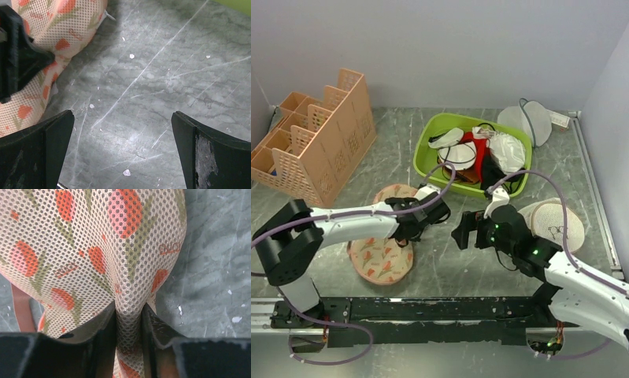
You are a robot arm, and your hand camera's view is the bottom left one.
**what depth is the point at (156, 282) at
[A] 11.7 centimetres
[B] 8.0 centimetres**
A

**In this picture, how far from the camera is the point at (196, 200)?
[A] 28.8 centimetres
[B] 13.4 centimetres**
B

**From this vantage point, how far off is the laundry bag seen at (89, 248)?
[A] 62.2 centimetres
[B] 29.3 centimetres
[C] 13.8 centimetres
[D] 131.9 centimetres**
C

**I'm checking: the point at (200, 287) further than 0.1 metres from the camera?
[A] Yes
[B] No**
A

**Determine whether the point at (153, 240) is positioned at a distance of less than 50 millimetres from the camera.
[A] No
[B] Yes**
A

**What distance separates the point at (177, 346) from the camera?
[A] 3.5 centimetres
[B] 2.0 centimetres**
A

